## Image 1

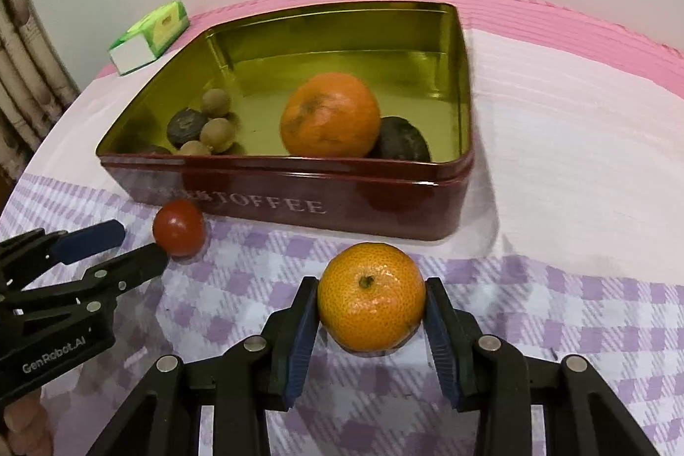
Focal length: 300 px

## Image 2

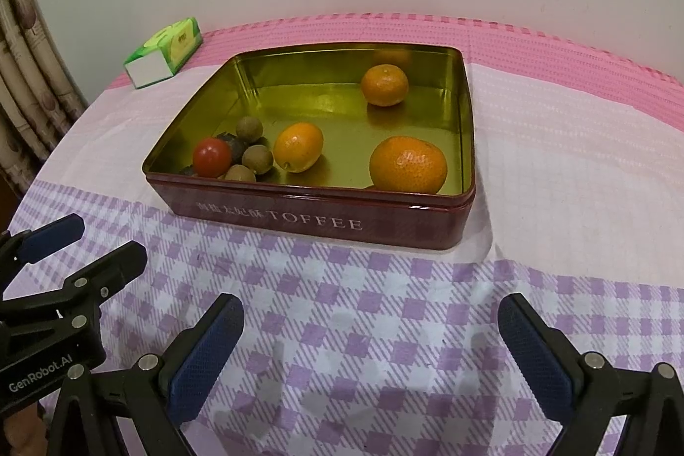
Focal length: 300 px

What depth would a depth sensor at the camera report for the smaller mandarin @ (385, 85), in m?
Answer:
0.25 m
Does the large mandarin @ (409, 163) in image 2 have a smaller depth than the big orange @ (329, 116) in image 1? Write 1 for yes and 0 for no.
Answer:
0
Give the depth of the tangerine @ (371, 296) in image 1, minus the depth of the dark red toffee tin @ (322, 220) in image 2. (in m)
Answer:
-0.08 m
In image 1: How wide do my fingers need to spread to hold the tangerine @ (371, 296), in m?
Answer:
0.04 m
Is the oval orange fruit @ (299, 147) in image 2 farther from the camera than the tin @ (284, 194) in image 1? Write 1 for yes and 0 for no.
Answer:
1
